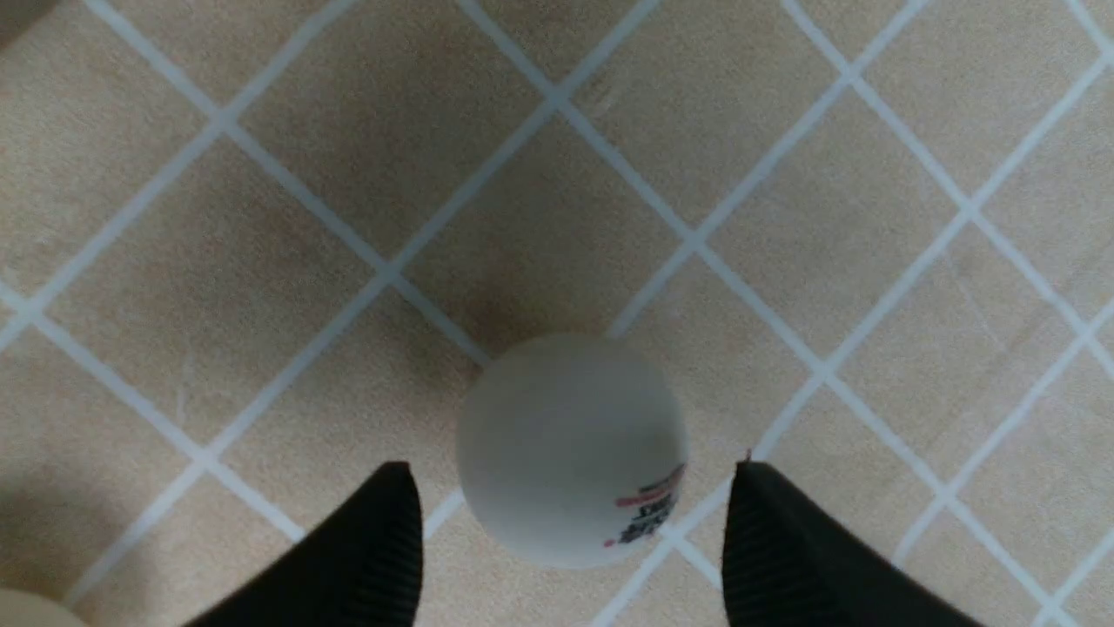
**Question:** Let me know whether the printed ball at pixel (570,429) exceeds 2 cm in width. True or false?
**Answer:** True

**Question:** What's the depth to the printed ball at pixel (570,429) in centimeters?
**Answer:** 11.9 cm

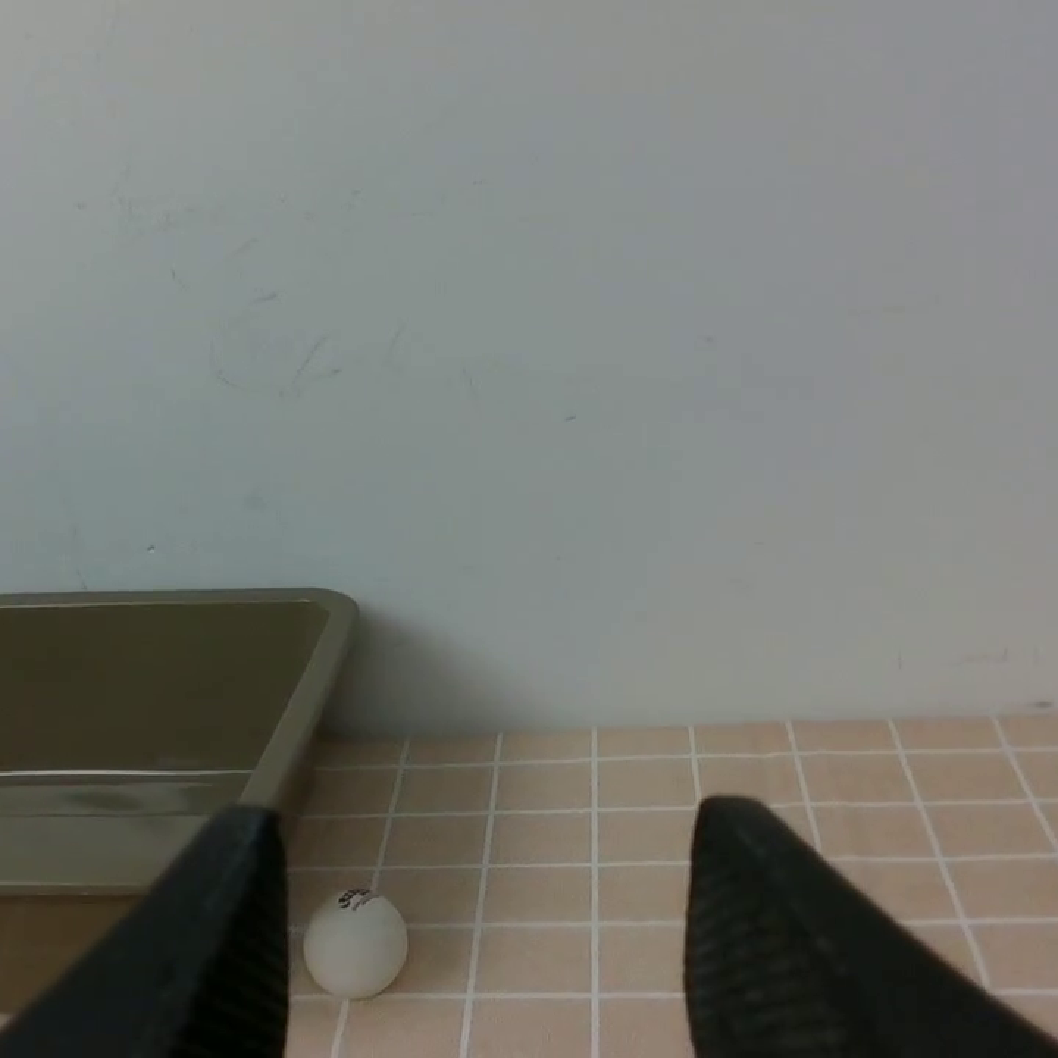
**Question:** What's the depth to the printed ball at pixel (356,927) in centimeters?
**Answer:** 50.4 cm

